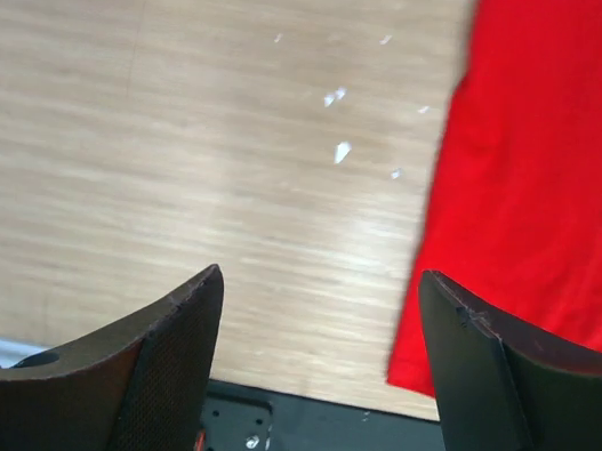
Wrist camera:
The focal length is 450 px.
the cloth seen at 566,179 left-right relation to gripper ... right
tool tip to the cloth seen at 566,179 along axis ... 17.0 centimetres
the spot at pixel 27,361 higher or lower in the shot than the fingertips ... lower
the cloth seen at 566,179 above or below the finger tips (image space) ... above
